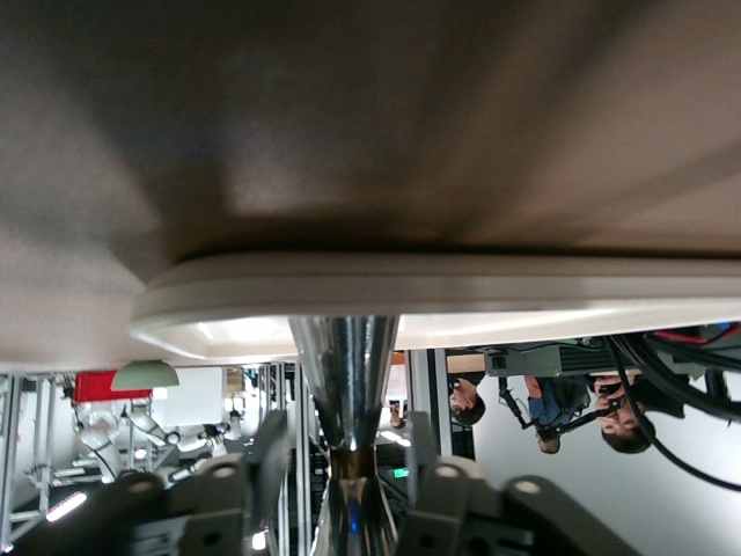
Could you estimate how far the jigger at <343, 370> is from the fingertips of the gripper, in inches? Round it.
2
